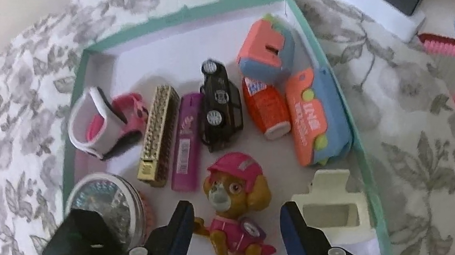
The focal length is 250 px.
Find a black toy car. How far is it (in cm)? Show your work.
Location: (222, 116)
Edges: (202, 105), (241, 105)
Apparent size = 241 − 202 = 39 px
Real size ≈ 2.8 cm
Depth = focal length × real size / apparent size = 250 × 2.8 / 39 = 17.9 cm
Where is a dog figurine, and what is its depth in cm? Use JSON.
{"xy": [235, 186], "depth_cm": 14.5}
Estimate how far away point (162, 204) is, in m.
0.180
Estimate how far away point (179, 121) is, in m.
0.190
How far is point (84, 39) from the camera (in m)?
0.276
